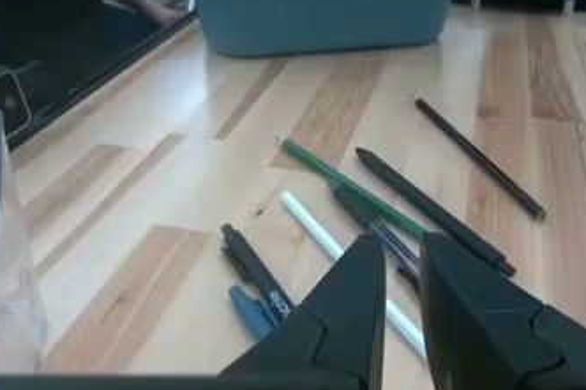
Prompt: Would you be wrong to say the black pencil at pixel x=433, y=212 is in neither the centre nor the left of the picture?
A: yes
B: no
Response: B

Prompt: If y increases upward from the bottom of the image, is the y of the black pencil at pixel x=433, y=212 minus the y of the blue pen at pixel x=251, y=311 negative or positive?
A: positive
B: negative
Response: A

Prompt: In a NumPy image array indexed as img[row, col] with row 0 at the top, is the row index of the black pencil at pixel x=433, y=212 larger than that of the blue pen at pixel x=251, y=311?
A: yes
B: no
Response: B

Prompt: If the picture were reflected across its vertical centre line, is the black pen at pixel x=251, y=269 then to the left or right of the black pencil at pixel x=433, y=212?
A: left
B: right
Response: B

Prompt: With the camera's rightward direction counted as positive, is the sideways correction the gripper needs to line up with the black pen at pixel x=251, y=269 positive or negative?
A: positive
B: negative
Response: B

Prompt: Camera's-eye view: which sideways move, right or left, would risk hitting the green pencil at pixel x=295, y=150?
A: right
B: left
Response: B

